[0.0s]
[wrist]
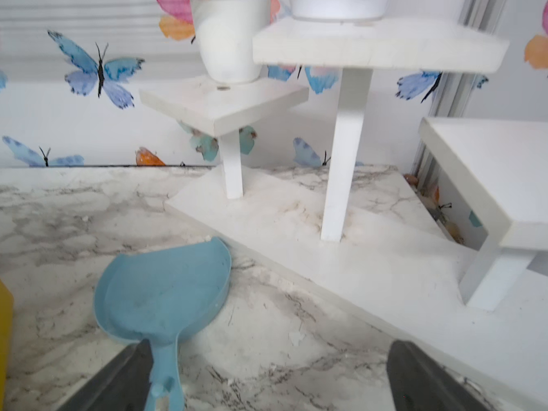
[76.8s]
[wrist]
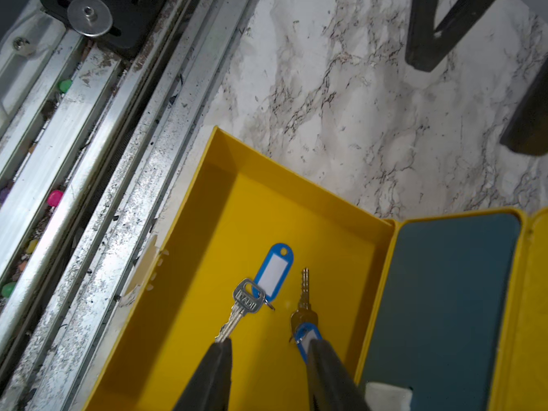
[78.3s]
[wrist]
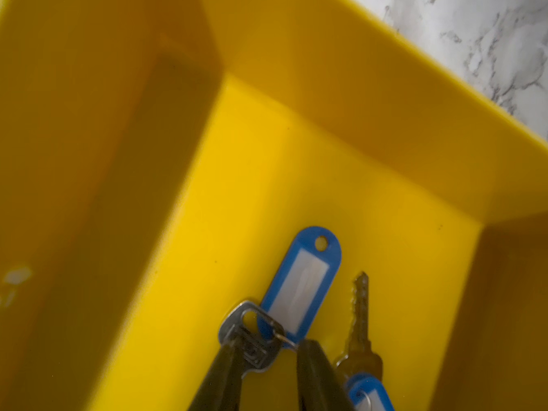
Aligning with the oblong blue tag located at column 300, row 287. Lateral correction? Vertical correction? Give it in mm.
right: 15 mm / up: 9 mm
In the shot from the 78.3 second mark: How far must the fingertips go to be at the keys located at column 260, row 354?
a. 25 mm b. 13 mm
b. 13 mm
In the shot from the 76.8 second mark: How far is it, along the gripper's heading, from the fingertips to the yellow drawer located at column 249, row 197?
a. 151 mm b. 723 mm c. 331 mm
a. 151 mm
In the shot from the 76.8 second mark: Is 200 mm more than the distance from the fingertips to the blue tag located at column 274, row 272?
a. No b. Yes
b. Yes
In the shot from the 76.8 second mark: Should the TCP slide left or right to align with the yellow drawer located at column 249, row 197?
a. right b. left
b. left
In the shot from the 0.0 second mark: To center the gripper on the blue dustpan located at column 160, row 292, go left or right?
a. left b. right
a. left
